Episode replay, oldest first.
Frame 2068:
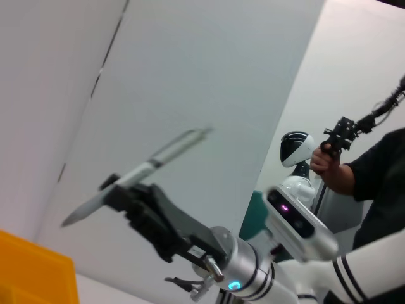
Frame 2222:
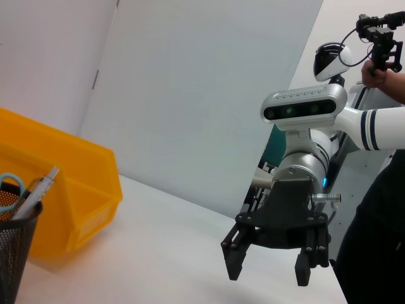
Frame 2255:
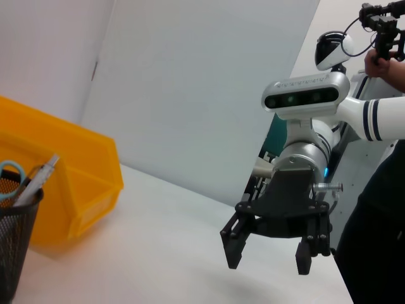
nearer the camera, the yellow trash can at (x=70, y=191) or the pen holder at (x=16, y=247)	The pen holder
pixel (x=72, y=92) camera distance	78.0 cm
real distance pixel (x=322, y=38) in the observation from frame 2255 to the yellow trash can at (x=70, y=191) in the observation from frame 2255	191.9 cm
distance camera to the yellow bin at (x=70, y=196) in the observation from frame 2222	42.2 cm
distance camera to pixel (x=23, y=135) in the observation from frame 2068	63.1 cm
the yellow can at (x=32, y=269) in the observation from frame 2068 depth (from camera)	50.1 cm
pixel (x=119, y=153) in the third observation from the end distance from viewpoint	81.8 cm
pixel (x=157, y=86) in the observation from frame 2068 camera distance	81.8 cm
